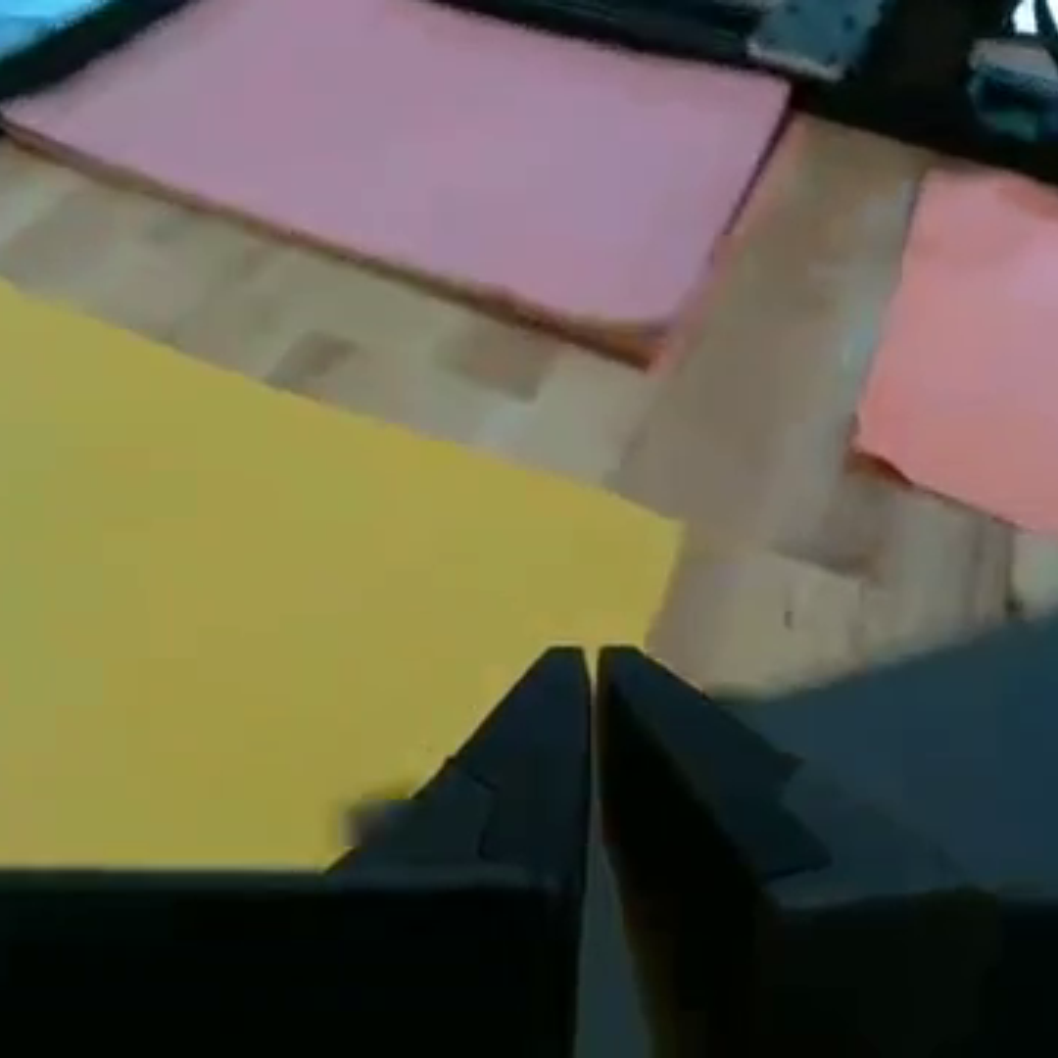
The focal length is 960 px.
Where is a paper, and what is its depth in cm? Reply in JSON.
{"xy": [515, 160], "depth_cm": 45.0}
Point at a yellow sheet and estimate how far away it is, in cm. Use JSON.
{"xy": [13, 598], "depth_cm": 26.9}
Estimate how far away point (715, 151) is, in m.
0.47
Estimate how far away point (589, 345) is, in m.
0.37
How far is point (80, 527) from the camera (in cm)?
28.7
